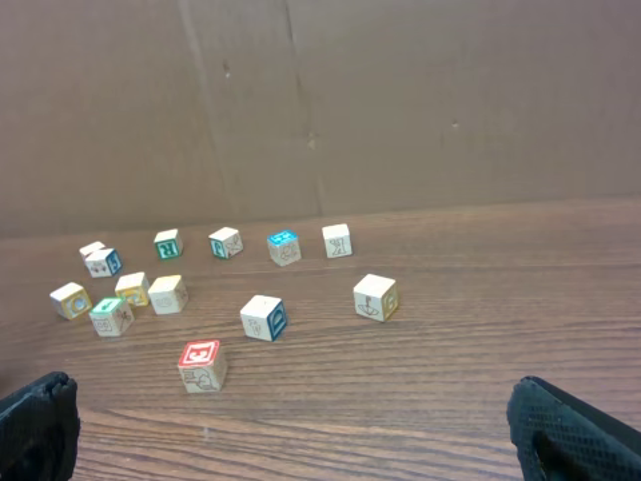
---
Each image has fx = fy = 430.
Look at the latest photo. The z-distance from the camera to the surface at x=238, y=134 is 62.5 cm.
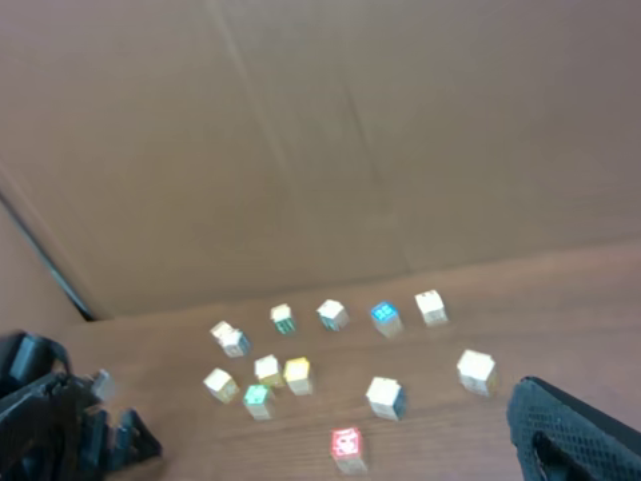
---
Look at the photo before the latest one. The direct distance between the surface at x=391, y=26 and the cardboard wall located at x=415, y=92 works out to 8.4 cm.
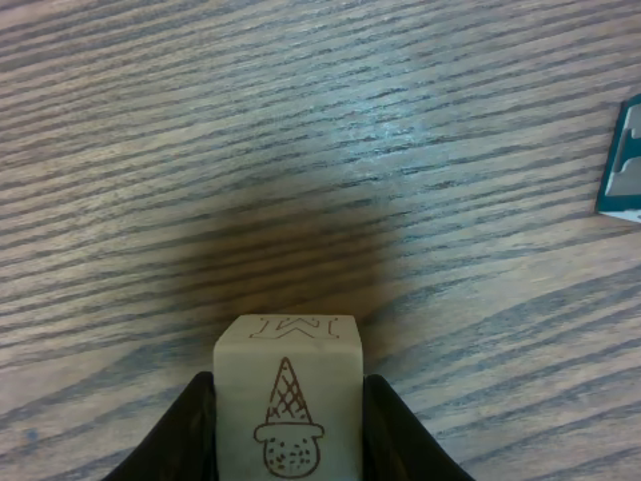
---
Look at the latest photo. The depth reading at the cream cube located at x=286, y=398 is 8.5 cm.
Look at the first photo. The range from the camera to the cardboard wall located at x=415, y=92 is 55.0 cm.
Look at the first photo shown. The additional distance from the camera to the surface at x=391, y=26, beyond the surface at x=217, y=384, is 16.7 cm.
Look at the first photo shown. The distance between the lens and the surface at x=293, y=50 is 55.6 cm.
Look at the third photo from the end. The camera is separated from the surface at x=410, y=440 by 28.9 cm.
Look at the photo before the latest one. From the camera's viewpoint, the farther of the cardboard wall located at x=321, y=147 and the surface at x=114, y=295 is the surface at x=114, y=295.
